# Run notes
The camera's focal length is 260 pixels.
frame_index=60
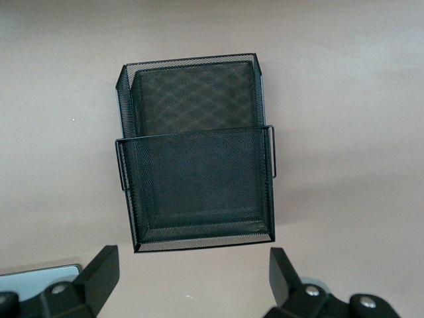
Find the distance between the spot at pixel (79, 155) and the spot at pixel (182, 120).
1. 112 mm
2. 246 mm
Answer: 2
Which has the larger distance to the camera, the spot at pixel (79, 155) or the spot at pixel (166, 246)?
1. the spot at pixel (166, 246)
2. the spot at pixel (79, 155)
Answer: 2
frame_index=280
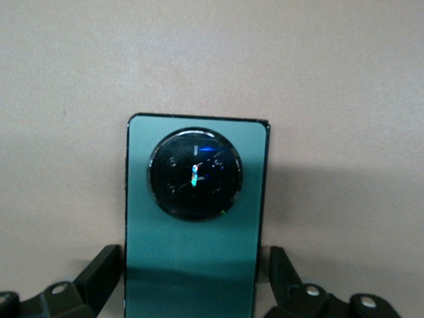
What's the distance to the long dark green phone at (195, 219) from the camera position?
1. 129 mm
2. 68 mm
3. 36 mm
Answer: 1
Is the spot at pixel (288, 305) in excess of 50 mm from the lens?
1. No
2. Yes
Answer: 2
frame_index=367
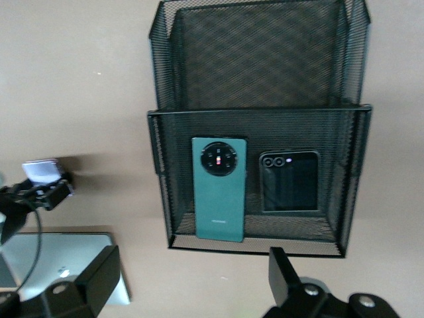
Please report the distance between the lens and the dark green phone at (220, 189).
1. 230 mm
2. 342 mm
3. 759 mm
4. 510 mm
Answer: 2
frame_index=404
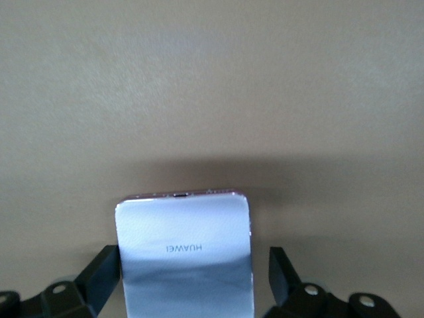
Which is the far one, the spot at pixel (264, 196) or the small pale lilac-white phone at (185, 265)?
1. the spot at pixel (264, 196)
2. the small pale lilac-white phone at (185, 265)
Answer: 1
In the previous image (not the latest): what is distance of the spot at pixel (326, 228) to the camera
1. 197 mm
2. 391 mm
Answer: 2
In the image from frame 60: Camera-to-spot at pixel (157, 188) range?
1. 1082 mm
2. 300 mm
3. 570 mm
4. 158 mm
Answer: 3
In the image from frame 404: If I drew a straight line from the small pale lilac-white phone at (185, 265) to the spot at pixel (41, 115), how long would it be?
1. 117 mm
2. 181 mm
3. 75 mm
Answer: 1
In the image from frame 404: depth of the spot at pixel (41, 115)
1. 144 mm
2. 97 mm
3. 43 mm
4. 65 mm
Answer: 1
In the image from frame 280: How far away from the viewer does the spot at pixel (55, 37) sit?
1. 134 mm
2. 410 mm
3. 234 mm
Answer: 1
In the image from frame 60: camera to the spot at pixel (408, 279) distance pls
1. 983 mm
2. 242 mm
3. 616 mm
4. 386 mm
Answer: 3
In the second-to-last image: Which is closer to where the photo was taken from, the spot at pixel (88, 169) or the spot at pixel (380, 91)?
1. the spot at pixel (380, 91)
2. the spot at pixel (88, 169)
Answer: 1
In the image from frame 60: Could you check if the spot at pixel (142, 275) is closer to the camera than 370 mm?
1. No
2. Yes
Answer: 1
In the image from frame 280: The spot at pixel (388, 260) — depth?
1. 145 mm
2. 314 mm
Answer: 1
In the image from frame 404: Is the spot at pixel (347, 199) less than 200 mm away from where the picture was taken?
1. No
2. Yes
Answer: 2
